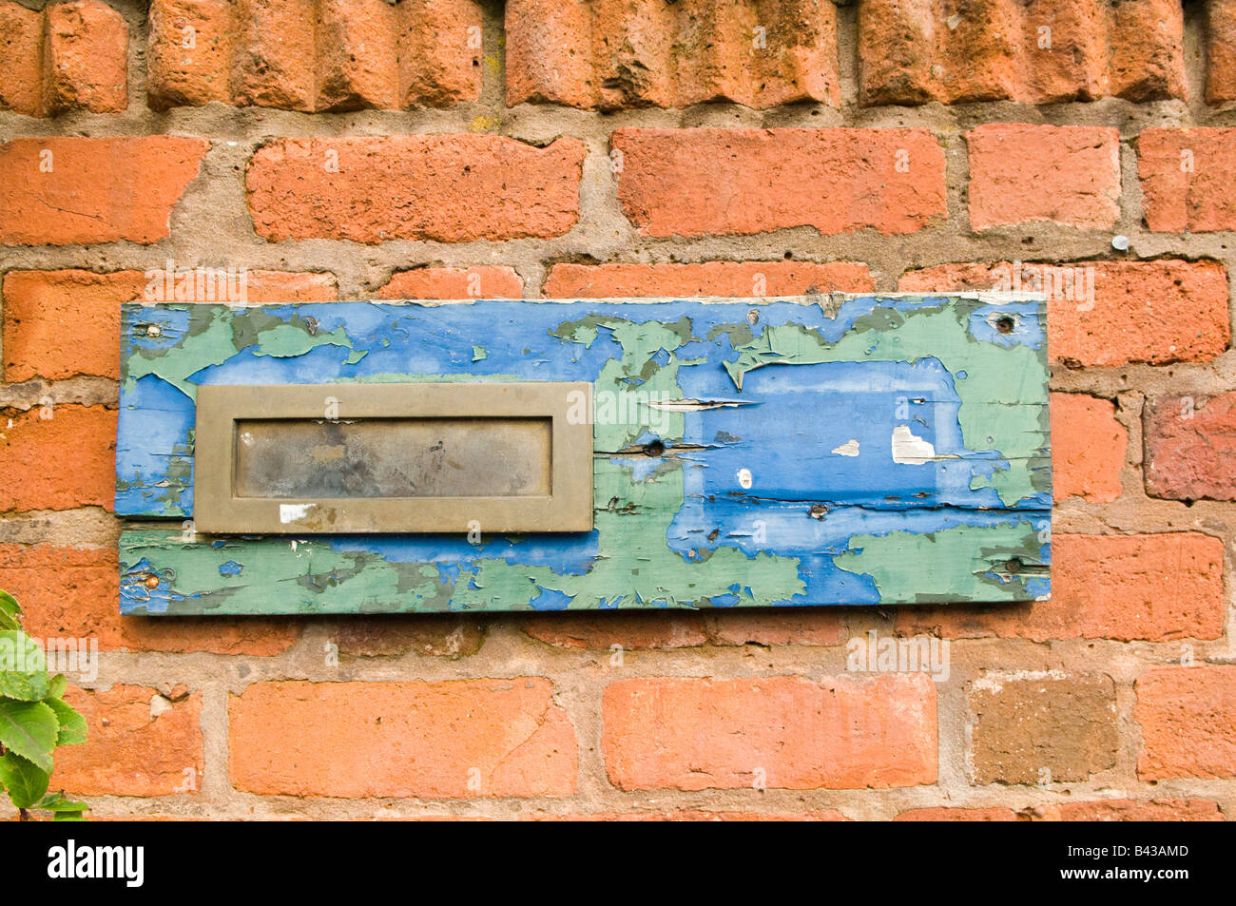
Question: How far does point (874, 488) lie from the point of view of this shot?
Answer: Roughly 68.5 cm.

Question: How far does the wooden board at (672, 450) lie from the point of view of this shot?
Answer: Roughly 68.6 cm.

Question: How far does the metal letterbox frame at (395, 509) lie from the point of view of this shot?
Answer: Roughly 67.2 cm.

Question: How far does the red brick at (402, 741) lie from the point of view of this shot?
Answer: Roughly 70.2 cm.

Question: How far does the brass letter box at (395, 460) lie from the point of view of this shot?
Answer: Roughly 67.7 cm.

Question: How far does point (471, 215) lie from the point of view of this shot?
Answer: Roughly 71.6 cm.

